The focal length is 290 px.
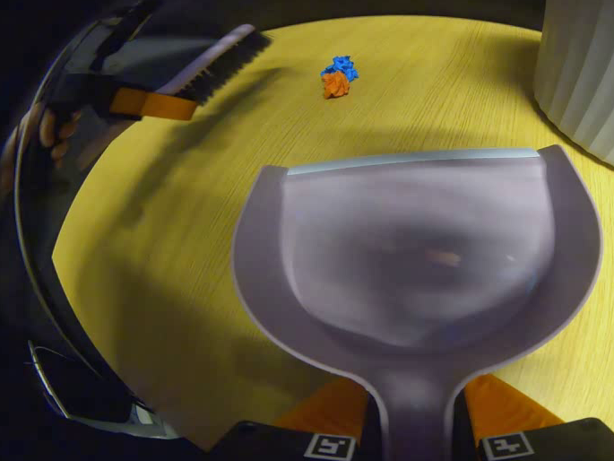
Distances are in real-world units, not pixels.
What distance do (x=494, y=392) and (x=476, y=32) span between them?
19.07 inches

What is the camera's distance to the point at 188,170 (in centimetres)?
32.0

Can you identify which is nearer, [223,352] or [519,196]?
[519,196]

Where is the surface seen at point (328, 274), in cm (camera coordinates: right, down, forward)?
(1.2, 3.0, 16.9)

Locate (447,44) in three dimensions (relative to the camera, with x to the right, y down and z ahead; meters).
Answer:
(0.155, -0.289, 0.274)

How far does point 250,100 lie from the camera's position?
13.62 inches

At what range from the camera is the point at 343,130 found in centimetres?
24.7

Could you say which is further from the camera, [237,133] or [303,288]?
[237,133]

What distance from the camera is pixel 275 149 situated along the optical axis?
10.61 inches

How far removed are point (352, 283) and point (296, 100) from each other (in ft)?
0.821

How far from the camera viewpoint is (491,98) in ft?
0.668

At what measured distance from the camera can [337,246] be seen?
0.570 ft

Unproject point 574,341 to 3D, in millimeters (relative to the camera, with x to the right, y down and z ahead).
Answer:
(145, 76, 98)

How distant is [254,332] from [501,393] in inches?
6.33

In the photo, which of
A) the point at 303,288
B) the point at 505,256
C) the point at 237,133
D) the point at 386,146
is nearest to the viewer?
the point at 505,256

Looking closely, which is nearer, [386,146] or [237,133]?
[386,146]

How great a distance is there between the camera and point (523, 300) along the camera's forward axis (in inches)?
4.51

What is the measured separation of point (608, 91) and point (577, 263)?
14.5 cm

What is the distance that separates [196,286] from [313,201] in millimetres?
134

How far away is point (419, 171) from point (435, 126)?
87mm

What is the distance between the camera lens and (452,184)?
0.151 metres

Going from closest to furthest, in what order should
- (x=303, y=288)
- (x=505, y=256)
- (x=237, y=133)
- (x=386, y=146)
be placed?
(x=505, y=256) → (x=303, y=288) → (x=386, y=146) → (x=237, y=133)

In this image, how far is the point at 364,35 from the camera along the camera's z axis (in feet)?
1.159
